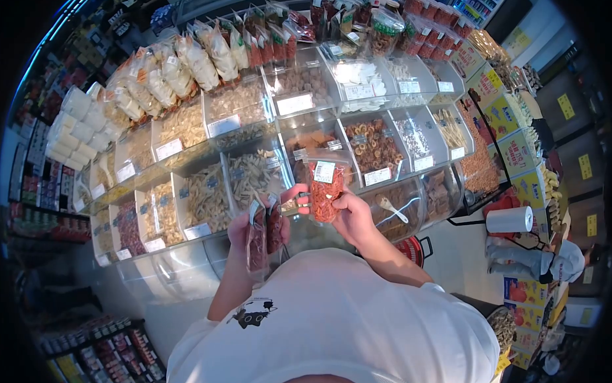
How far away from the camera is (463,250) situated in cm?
147.8

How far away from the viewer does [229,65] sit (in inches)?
16.86

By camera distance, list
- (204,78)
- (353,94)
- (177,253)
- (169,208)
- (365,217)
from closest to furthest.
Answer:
(365,217) → (204,78) → (353,94) → (169,208) → (177,253)

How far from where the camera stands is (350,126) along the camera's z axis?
26.69 inches

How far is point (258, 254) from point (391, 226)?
76.8 cm

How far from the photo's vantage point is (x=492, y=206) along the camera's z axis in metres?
1.531

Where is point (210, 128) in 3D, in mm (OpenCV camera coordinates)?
(-262, -173, 493)

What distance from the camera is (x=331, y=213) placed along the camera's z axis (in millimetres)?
361

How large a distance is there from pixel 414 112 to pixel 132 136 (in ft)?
3.706

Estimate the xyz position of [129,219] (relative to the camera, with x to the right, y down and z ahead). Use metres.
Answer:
(-0.677, 0.100, 0.552)

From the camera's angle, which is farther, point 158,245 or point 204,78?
point 158,245

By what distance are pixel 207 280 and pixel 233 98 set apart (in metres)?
0.775

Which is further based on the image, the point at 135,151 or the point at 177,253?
the point at 177,253

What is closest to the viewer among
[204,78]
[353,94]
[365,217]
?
[365,217]

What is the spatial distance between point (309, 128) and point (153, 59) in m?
0.572

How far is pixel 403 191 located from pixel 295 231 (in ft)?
1.802

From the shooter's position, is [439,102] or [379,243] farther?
[439,102]

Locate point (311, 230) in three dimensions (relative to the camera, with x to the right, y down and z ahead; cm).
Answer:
(2.7, 17.9, 91.3)

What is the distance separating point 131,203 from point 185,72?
58.1 cm

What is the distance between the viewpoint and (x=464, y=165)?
884 mm

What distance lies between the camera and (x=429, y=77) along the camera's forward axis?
57.3 cm

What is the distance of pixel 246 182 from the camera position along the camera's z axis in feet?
1.982

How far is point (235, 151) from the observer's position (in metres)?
0.637
